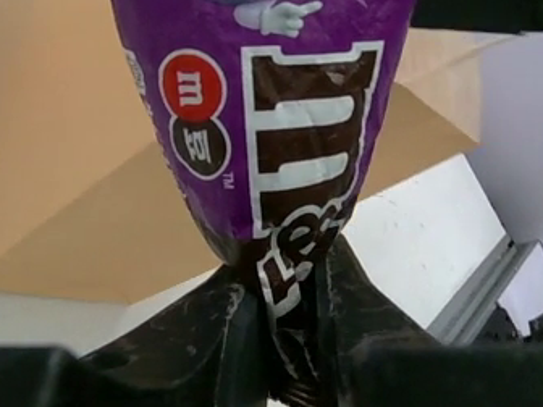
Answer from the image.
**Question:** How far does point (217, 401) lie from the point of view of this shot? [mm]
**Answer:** 76 mm

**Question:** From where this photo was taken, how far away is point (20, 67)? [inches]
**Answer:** 14 in

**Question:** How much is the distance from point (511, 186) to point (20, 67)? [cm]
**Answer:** 72 cm

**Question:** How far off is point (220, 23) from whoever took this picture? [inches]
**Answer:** 4 in

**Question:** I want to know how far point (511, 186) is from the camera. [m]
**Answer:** 0.89 m

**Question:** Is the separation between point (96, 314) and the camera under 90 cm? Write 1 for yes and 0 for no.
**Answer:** 1

